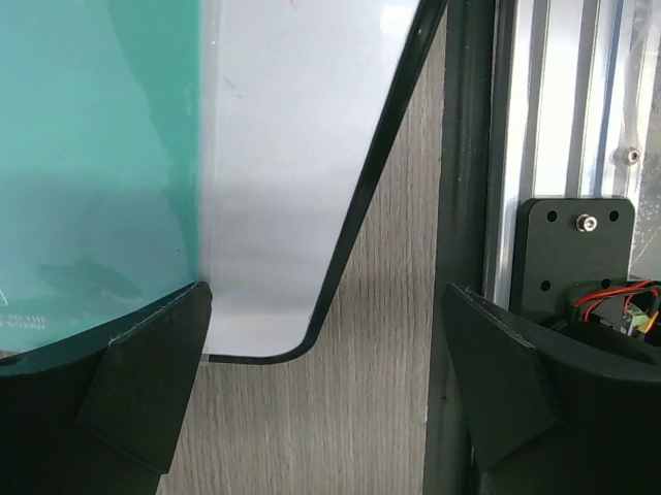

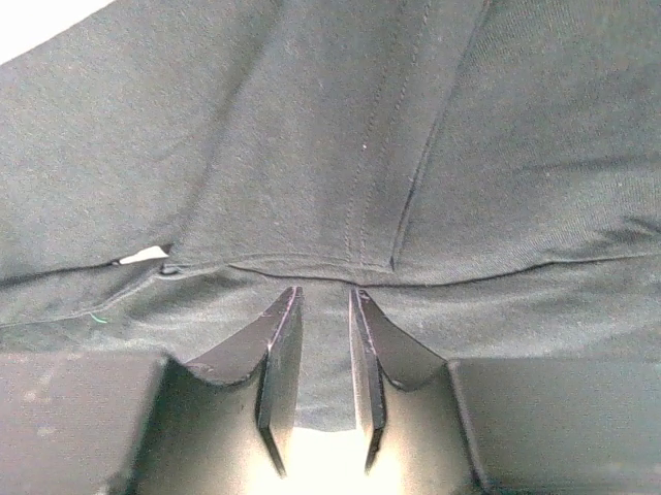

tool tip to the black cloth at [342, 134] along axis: 5.4 centimetres
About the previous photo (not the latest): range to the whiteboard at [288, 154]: 11.0 centimetres
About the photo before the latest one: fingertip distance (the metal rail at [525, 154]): 15.2 centimetres
